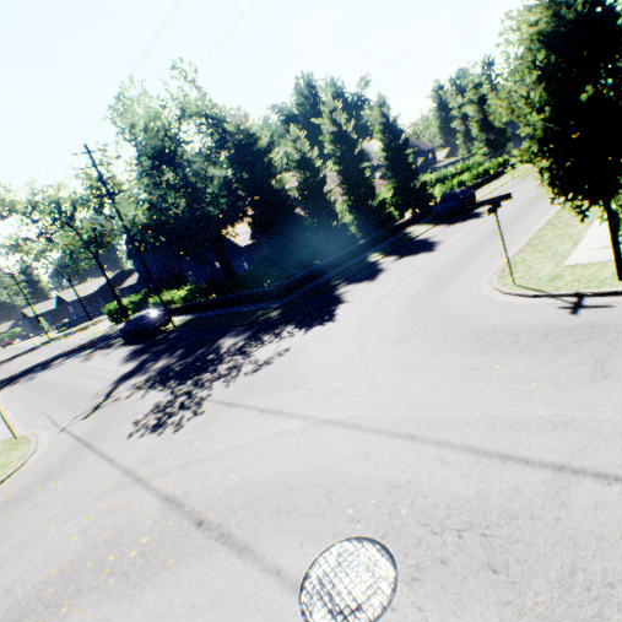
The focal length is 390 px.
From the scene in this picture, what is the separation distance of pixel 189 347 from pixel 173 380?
4.69 m

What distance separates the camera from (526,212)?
19567 mm

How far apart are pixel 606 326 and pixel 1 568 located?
38.9 ft

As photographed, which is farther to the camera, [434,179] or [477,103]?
[477,103]

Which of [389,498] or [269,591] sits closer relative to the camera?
[269,591]

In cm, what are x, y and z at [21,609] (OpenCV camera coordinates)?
(-427, 441, 616)

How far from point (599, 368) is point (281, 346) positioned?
9489 mm

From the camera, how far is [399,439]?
634 cm

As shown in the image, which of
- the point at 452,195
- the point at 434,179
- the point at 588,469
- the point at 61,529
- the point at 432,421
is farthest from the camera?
the point at 434,179

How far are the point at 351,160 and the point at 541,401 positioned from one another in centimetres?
2553

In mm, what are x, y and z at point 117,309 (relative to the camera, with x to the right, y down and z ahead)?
(-22040, -233, 46275)

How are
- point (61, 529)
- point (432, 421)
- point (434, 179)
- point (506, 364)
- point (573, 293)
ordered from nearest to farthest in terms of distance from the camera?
point (432, 421) < point (506, 364) < point (61, 529) < point (573, 293) < point (434, 179)

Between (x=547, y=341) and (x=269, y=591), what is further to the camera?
(x=547, y=341)

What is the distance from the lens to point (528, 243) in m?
13.8

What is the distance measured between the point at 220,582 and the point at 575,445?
15.9 ft

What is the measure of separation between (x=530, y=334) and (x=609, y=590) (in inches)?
211

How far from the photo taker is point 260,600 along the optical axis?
4.62 meters

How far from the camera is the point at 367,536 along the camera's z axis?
15.9 ft

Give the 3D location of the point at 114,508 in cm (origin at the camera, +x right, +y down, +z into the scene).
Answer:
(-374, 378, 784)

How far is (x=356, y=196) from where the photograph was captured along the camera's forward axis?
93.4ft

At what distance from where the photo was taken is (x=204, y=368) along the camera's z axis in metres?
14.8

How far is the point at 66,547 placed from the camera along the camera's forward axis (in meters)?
7.22

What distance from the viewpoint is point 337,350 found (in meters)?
11.3
